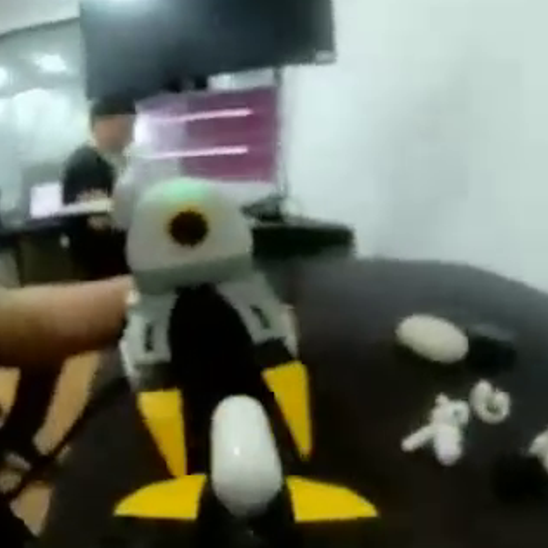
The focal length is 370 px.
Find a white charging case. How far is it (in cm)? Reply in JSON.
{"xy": [247, 458], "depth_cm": 11.0}
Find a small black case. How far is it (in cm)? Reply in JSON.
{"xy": [491, 349], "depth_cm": 25.6}
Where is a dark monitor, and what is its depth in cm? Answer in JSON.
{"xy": [212, 6], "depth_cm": 55.6}
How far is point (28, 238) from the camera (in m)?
1.906
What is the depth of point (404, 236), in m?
1.037
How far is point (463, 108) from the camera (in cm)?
67.7
